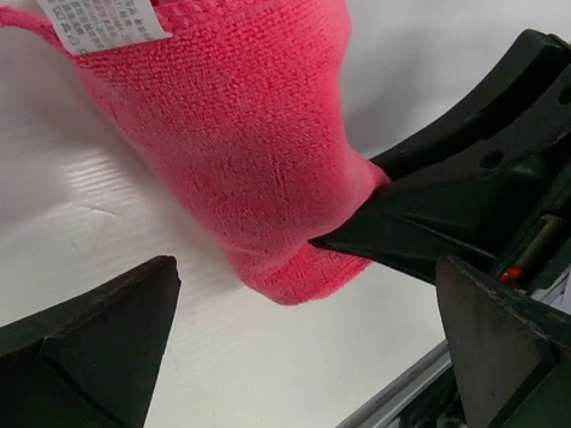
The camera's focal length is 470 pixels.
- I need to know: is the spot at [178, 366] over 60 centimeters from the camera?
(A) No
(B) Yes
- A
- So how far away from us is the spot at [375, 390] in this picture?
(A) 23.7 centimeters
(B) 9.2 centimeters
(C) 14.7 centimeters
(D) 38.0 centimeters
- D
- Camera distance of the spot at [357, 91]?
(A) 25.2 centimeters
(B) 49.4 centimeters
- A
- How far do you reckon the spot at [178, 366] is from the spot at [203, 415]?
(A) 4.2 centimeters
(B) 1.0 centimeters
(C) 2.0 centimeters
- A
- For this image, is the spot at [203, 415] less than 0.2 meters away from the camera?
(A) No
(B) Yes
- A
